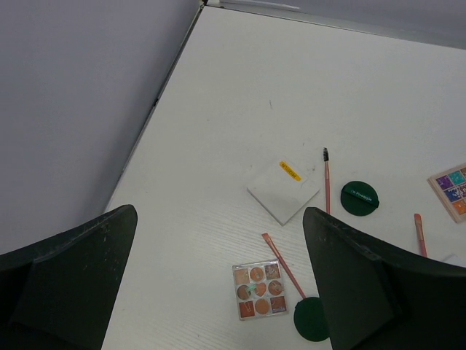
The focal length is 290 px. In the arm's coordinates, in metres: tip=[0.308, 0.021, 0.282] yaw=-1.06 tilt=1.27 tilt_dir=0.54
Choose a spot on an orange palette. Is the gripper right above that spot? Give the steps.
Orange palette: pixel (258, 290)
Going straight down, the gripper lands at: (242, 263)
Offset right in the image ≈ 0.021 m
Offset up in the image ≈ -0.035 m
Image right, in the arm's axes = (cos(yaw), sin(yaw)) = (cos(-1.06), sin(-1.06)) = (0.489, -0.872)
Image up, in the arm's axes = (-sin(yaw), cos(yaw)) = (0.872, 0.489)
Move = offset right · image right + offset up · image up = 0.021 · (0.489, -0.872) + (-0.035) · (0.872, 0.489) = (-0.020, -0.035) m
Goal = tip + move = (0.308, 0.021) + (-0.020, -0.035) = (0.288, -0.014) m
Length of the move = √((-0.020)² + (-0.035)²) = 0.040 m
Lined up (within 0.02 m)? 0.040 ≥ 0.02, so no
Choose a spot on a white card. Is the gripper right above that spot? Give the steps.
White card: pixel (284, 191)
Going straight down, the gripper lands at: (242, 263)
Offset right in the image ≈ 0.062 m
Offset up in the image ≈ 0.100 m
Image right, in the arm's axes = (cos(yaw), sin(yaw)) = (cos(-1.06), sin(-1.06)) = (0.489, -0.872)
Image up, in the arm's axes = (-sin(yaw), cos(yaw)) = (0.872, 0.489)
Move = offset right · image right + offset up · image up = 0.062 · (0.489, -0.872) + 0.100 · (0.872, 0.489) = (0.118, -0.005) m
Goal = tip + move = (0.308, 0.021) + (0.118, -0.005) = (0.426, 0.016) m
Length of the move = √(0.118² + (-0.005)²) = 0.118 m
Lined up (within 0.02 m)? 0.118 ≥ 0.02, so no
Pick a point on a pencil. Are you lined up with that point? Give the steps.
Pencil: pixel (282, 264)
Going straight down, the gripper lands at: (242, 263)
Offset right in the image ≈ 0.055 m
Offset up in the image ≈ -0.001 m
Image right, in the arm's axes = (cos(yaw), sin(yaw)) = (cos(-1.06), sin(-1.06)) = (0.489, -0.872)
Image up, in the arm's axes = (-sin(yaw), cos(yaw)) = (0.872, 0.489)
Move = offset right · image right + offset up · image up = 0.055 · (0.489, -0.872) + (-0.001) · (0.872, 0.489) = (0.026, -0.048) m
Goal = tip + move = (0.308, 0.021) + (0.026, -0.048) = (0.334, -0.027) m
Length of the move = √(0.026² + (-0.048)²) = 0.055 m
Lined up (within 0.02 m)? 0.055 ≥ 0.02, so no
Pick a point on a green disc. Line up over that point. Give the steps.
Green disc: pixel (360, 198)
Going straight down, the gripper lands at: (242, 263)
Offset right in the image ≈ 0.168 m
Offset up in the image ≈ 0.087 m
Image right, in the arm's axes = (cos(yaw), sin(yaw)) = (cos(-1.06), sin(-1.06)) = (0.489, -0.872)
Image up, in the arm's axes = (-sin(yaw), cos(yaw)) = (0.872, 0.489)
Move = offset right · image right + offset up · image up = 0.168 · (0.489, -0.872) + 0.087 · (0.872, 0.489) = (0.158, -0.104) m
Goal = tip + move = (0.308, 0.021) + (0.158, -0.104) = (0.466, -0.083) m
Length of the move = √(0.158² + (-0.104)²) = 0.189 m
Already lined up (within 0.02 m)? 0.189 ≥ 0.02, so no
